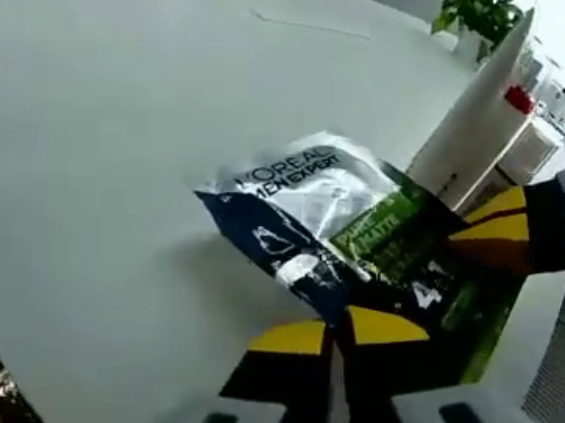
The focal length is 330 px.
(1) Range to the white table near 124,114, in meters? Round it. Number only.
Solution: 0.22
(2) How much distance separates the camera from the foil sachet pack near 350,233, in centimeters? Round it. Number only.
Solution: 15
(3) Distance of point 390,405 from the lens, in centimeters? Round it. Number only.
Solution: 6
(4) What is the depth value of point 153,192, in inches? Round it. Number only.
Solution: 7
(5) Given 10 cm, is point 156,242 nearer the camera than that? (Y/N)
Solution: N
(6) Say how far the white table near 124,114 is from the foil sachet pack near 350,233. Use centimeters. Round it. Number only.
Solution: 19
